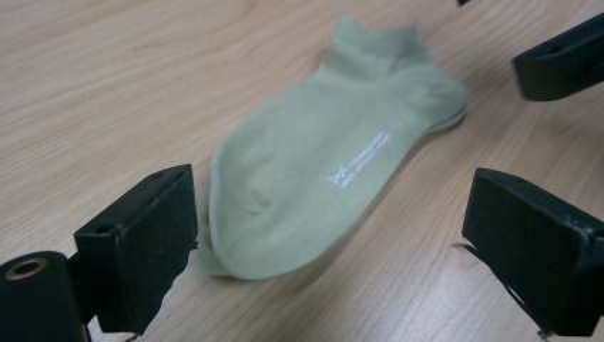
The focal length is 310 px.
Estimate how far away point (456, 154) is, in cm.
18.6
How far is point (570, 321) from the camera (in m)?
0.062
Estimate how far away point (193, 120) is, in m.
0.175
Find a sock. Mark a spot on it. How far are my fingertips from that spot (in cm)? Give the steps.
Where the fingertips would meet: at (328, 191), depth ≈ 11.4 cm
Sock: at (309, 156), depth ≈ 17.0 cm
Forward = object depth − fingertip depth = 17.0 − 11.4 = 5.6 cm
Right of the fingertips ≈ -0.5 cm
Down from the fingertips ≈ -1.6 cm
Total distance = √(forward² + right² + down²) = √(5.6² + (-0.5)² + (-1.6)²) = 5.8 cm
